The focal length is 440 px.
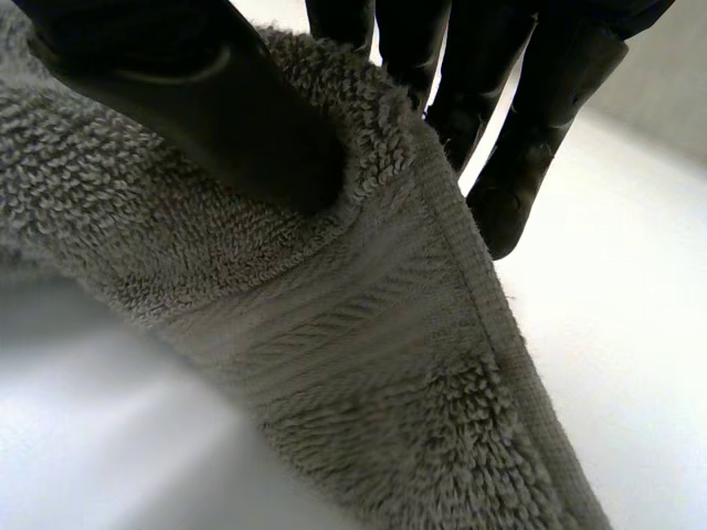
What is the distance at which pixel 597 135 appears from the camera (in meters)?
0.539

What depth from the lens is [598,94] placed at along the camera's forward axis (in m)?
0.591

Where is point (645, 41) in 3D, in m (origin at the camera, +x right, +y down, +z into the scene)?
(0.373, -0.277, 0.543)

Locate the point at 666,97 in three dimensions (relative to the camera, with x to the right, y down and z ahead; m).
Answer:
(0.406, -0.210, 0.552)

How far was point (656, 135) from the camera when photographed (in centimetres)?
57.2

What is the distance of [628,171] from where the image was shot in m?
0.498

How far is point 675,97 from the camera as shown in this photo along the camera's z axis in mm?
547

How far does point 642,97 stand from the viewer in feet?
1.859

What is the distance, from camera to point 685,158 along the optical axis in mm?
550

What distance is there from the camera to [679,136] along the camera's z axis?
55.8cm

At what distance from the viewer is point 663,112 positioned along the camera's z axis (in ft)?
1.833
